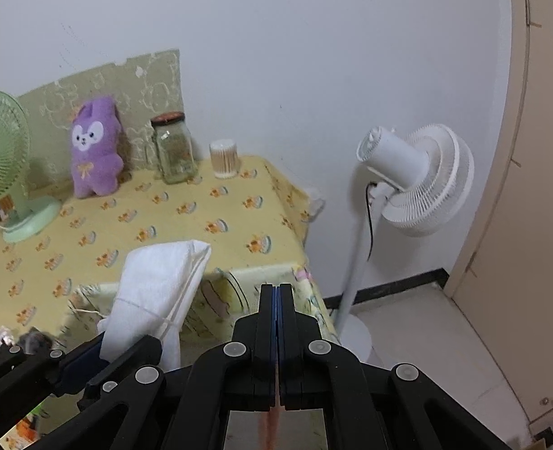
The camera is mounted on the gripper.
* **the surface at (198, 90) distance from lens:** 56cm
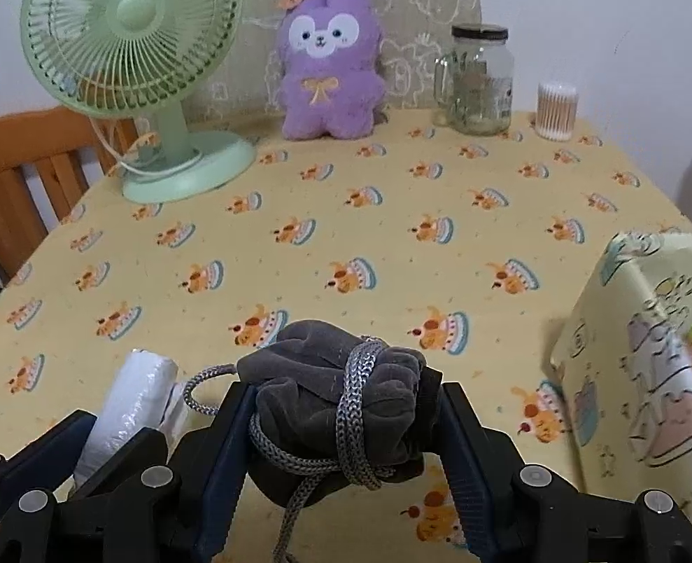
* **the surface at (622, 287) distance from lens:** 14cm
